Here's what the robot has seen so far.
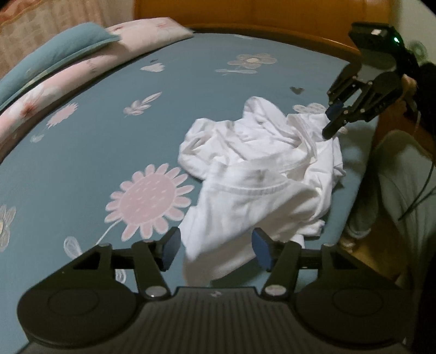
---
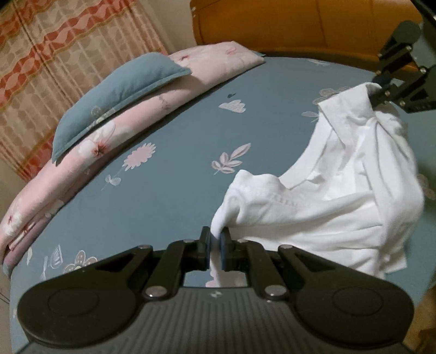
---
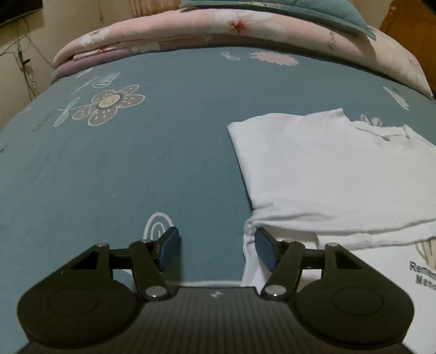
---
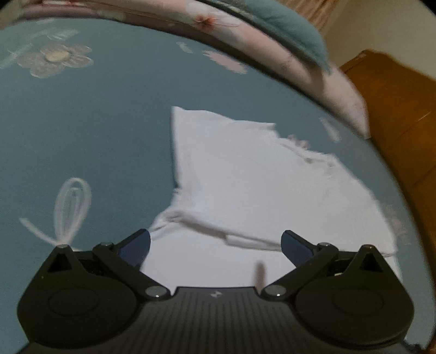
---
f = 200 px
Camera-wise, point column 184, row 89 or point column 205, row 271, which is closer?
Point column 205, row 271.

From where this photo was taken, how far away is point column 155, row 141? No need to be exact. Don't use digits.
Twenty-one centimetres.

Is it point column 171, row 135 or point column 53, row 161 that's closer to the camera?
Point column 53, row 161.

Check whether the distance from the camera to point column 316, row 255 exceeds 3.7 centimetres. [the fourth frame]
Yes.

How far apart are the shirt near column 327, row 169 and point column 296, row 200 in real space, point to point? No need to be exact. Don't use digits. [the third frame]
Six centimetres.

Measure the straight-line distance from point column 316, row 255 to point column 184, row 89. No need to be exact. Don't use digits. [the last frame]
Thirty-two centimetres.

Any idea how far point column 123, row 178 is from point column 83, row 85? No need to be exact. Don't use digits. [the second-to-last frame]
Fifty-two centimetres.

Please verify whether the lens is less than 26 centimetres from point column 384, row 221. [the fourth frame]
No.

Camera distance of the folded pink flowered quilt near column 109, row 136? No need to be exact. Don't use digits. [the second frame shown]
Seventy-one centimetres.

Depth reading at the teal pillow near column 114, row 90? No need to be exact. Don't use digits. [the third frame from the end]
Sixty-eight centimetres.

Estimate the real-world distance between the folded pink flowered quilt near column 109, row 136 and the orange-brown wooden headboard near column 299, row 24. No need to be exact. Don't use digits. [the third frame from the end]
Ninety-eight centimetres.

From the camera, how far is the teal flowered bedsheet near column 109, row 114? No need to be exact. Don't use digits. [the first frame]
Forty-eight centimetres.

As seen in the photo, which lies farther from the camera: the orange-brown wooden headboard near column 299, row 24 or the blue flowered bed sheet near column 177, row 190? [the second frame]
The orange-brown wooden headboard.

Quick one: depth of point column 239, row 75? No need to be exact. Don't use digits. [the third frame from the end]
Eighty-eight centimetres.

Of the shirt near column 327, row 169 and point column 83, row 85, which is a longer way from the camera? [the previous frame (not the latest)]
Point column 83, row 85.

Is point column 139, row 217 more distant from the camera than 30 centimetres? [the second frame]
Yes.

